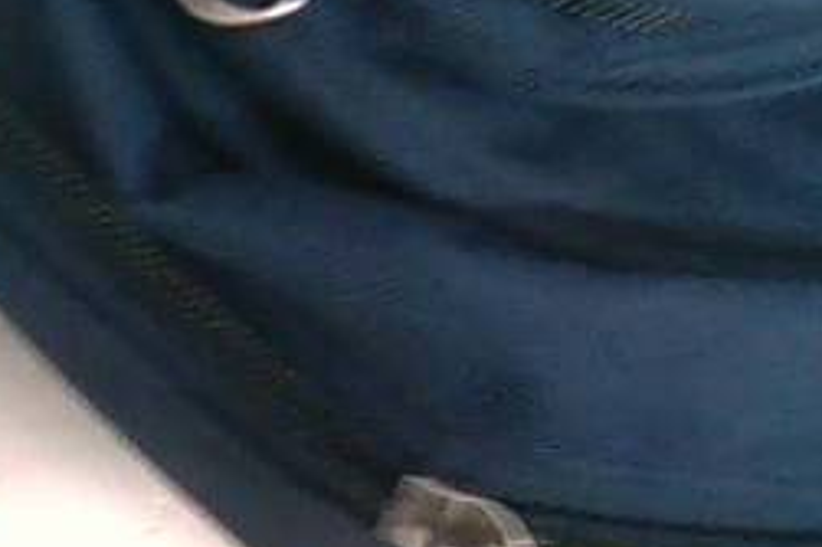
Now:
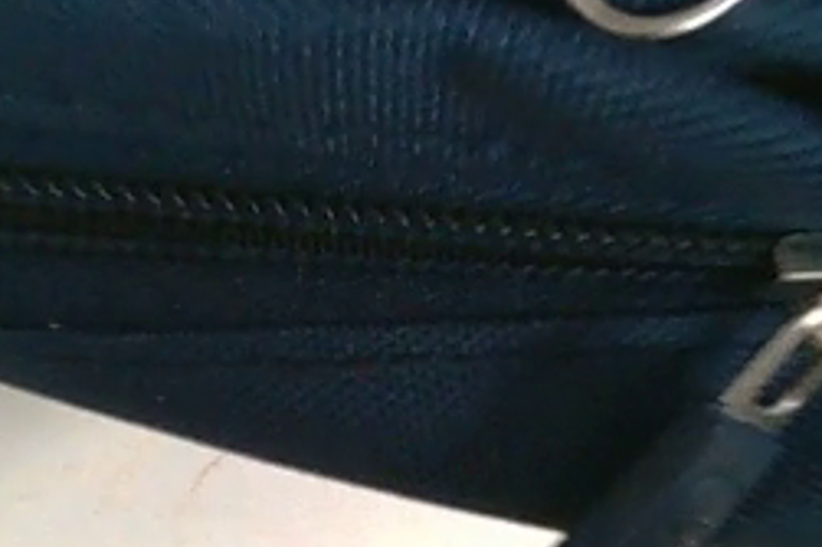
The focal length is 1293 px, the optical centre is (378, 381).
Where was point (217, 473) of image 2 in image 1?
hidden
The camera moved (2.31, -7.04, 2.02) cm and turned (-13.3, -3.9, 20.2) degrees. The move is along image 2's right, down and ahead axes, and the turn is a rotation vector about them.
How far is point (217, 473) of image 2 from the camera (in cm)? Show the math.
In image 1: hidden, so can't triangulate
Depth: about 17.5 cm
